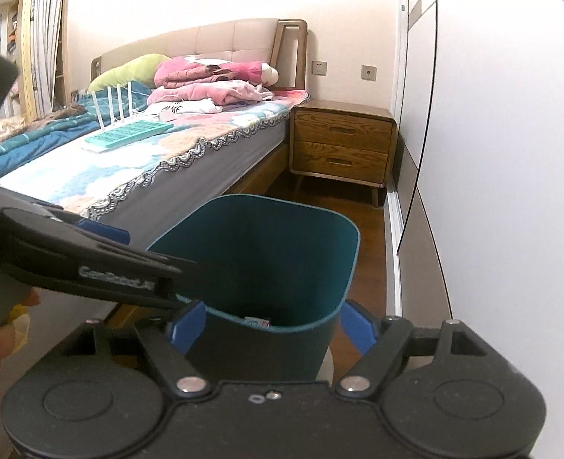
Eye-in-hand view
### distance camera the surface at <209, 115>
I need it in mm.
Roughly 868 millimeters

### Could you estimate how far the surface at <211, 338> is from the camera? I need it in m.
Roughly 0.233 meters

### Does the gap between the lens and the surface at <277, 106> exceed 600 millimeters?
Yes

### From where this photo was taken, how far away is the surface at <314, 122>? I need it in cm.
Roughly 121.0 centimeters

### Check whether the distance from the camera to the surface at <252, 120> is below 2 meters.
Yes

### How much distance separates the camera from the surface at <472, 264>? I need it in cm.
Roughly 31.3 centimeters

